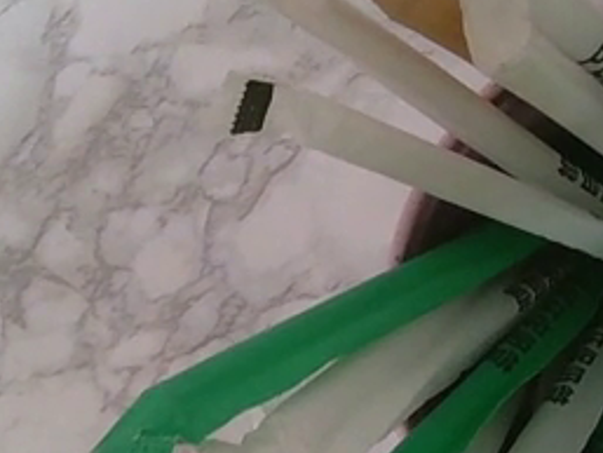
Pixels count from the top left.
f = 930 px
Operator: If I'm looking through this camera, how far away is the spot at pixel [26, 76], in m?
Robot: 0.369 m.
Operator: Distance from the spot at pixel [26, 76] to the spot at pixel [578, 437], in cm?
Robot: 28.5 cm.
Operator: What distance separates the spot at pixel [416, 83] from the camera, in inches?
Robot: 5.0 in.
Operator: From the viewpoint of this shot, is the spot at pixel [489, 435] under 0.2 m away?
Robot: Yes.
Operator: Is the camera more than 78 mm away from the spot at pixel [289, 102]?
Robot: Yes.
